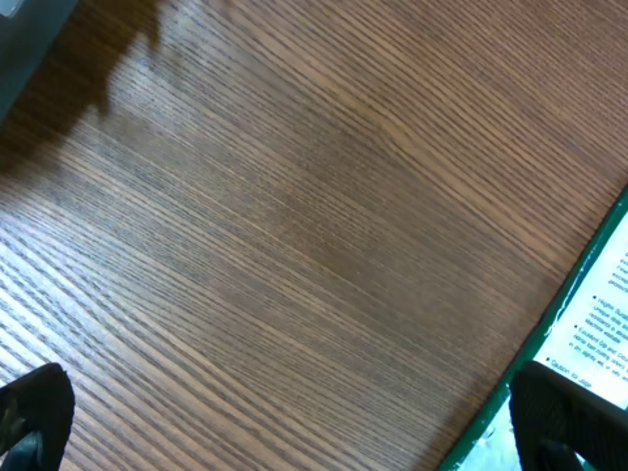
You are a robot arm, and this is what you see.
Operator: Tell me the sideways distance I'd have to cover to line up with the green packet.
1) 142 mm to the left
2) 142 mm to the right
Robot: 2) 142 mm to the right
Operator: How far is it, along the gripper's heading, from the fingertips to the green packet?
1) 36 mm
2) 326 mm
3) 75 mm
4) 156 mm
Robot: 3) 75 mm
